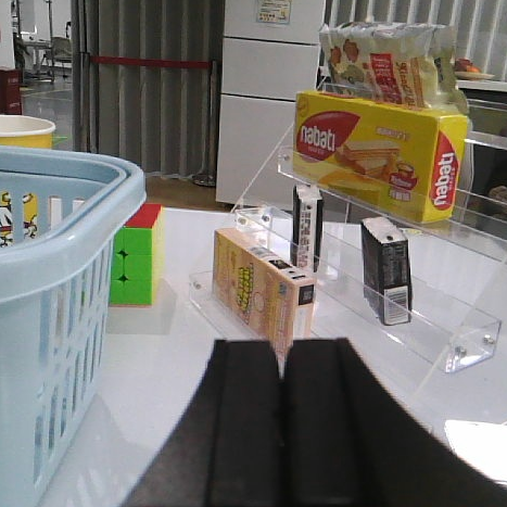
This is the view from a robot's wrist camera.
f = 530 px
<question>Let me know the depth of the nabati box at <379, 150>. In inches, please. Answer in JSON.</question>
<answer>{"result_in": 19}</answer>
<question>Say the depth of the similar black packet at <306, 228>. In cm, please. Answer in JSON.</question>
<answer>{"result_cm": 50}</answer>
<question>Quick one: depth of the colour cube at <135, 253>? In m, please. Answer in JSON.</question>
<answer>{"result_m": 0.55}</answer>
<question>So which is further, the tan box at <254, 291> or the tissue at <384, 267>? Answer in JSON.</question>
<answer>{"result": "tan box"}</answer>
